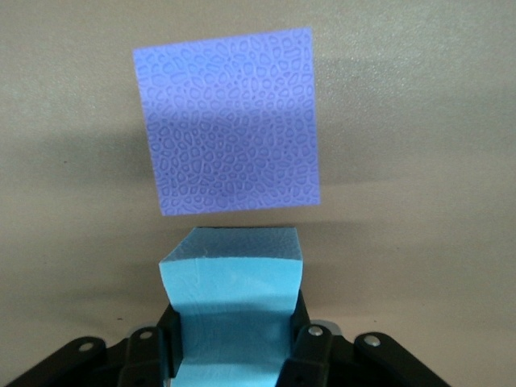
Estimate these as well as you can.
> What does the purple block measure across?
around 0.091 meters
